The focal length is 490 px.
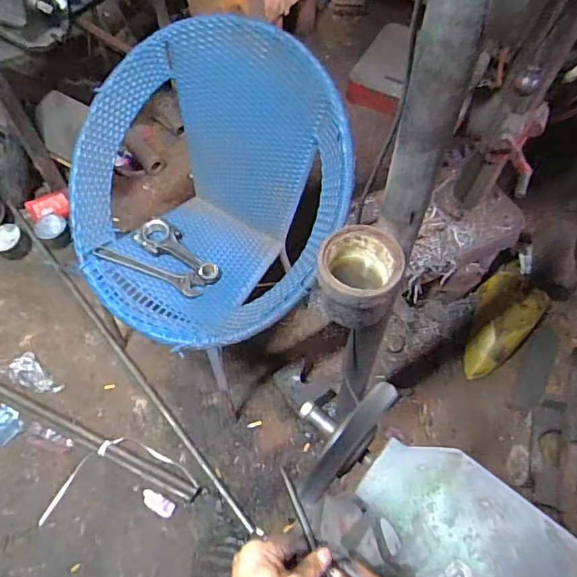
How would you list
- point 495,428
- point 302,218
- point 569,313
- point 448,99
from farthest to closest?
point 569,313, point 495,428, point 302,218, point 448,99

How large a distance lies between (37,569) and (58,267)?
3.368 feet

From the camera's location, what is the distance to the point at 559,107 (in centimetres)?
219.9

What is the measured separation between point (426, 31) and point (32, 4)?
1.338 meters

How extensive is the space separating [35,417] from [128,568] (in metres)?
0.566

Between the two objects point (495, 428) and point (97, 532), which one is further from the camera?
point (495, 428)

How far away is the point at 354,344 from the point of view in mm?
991

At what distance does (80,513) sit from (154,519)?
0.716 ft

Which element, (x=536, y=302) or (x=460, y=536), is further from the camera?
(x=536, y=302)

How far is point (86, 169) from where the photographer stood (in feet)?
4.322

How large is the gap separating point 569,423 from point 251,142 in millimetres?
1168

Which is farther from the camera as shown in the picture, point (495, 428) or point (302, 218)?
point (495, 428)

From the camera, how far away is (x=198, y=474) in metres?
1.442

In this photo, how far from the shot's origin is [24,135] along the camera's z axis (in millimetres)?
1802

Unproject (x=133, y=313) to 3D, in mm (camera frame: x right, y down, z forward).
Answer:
(-393, 64, 1235)

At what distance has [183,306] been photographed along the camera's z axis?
1245mm

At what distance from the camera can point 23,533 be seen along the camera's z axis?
1.382 metres

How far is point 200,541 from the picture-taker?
134.2 cm

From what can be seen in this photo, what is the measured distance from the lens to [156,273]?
129.4 cm

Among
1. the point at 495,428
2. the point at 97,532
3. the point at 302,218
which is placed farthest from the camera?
the point at 495,428

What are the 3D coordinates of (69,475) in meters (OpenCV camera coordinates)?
(-0.655, 0.559, 1.456)

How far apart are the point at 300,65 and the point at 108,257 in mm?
693

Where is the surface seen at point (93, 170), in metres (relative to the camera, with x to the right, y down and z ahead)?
(-0.532, -0.321, 1.325)
